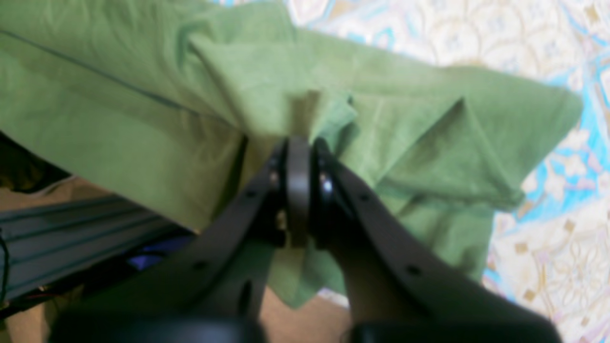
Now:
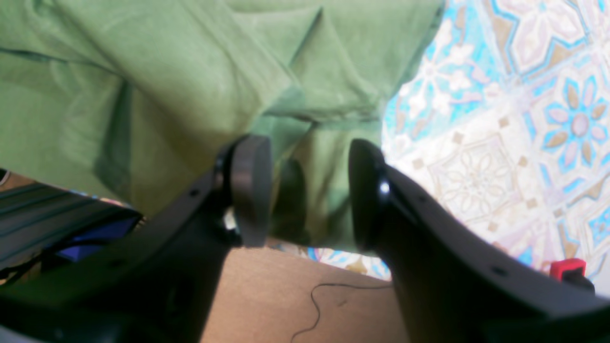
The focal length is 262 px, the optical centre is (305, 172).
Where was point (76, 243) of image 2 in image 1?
[144, 252]
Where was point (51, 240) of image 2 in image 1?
[125, 249]
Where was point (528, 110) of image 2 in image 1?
out of view
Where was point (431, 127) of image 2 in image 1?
[539, 211]
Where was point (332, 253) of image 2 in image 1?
hidden
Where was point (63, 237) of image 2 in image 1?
[135, 246]
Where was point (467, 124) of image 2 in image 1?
[580, 212]
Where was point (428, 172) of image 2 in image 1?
[532, 258]
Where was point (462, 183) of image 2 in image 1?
[568, 274]
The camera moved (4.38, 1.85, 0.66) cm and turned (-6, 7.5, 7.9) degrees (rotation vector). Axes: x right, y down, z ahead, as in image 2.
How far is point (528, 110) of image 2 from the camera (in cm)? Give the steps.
Match in image 1: out of view, so can't triangulate
Depth ~ 18.6 cm
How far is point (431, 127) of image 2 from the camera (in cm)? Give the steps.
Match in image 1: (539, 211)
Lens distortion: small
Without the rotation = (539, 211) rotated by (6, -7.5, -7.9) degrees = (484, 154)
Parallax in x = 484 - 431 = 53 px
Pixels from centre = 484 - 305 = 179 px
Depth = (focal length * move right - pixels from centre * move ahead) / parallax = (262 * 4.38 - 179 * 0.66) / 53 = (1147.56 - 118.14) / 53 = 1029.42 / 53 = 19.4 cm
